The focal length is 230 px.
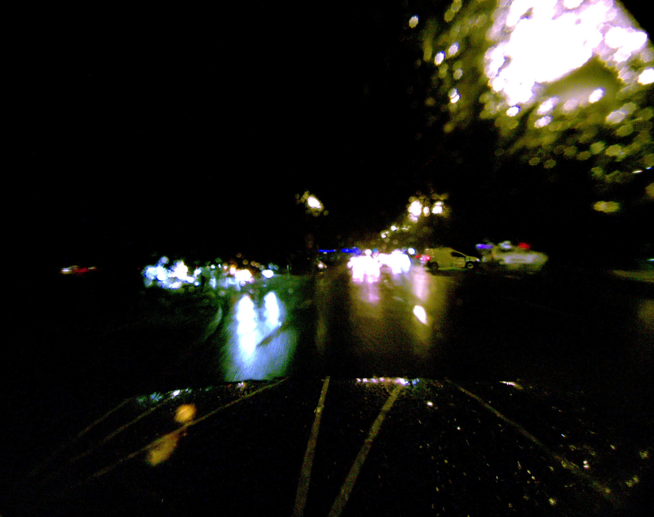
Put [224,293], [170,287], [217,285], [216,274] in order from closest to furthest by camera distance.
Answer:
1. [224,293]
2. [170,287]
3. [217,285]
4. [216,274]

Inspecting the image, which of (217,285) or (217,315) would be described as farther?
(217,285)

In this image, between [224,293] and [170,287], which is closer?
[224,293]

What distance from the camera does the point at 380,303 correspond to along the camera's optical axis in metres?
7.85

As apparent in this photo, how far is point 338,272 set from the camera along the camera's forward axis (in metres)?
23.3

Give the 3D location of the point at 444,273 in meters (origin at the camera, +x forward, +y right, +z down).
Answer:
(19.39, 9.79, 1.08)

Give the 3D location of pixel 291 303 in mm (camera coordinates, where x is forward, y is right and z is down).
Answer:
(8787, -1422, 1629)

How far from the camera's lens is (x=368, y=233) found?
147 feet

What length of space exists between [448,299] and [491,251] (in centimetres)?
1782

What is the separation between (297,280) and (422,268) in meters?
10.8

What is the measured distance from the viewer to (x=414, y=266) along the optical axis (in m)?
20.0

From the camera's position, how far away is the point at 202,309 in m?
7.28

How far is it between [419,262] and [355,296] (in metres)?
12.6

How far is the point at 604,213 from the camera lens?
852 cm

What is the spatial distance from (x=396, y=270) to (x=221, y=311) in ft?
51.9

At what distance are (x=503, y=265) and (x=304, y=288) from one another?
19575 millimetres

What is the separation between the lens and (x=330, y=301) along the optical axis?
8.70 m

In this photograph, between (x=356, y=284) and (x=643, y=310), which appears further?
(x=356, y=284)

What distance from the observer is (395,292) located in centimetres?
988

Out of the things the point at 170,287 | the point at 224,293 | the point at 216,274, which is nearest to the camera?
the point at 224,293

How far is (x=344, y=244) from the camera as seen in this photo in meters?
71.9

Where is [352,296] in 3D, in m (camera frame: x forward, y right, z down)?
(9.38, 1.00, 1.46)

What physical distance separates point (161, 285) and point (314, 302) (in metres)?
15.0
